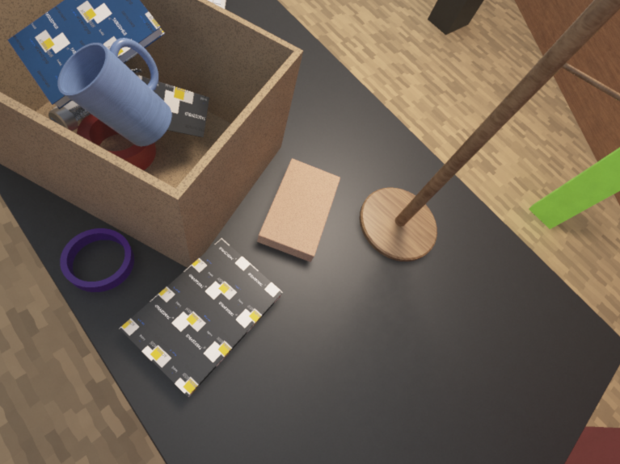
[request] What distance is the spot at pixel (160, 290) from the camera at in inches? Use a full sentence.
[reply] Seen from the camera, the spot at pixel (160, 290) lies at a depth of 21.5 inches.
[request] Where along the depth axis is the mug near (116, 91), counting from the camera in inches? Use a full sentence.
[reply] Measured from the camera, the mug near (116, 91) is 16.2 inches away.
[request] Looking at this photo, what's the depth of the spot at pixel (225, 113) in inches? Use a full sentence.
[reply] The spot at pixel (225, 113) appears at a camera distance of 27.3 inches.
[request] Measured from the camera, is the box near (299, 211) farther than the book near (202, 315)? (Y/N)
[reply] Y
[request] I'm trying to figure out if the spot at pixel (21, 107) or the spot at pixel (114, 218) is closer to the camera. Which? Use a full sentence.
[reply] Of the two, the spot at pixel (21, 107) and the spot at pixel (114, 218), the one nearest the camera is the spot at pixel (21, 107).
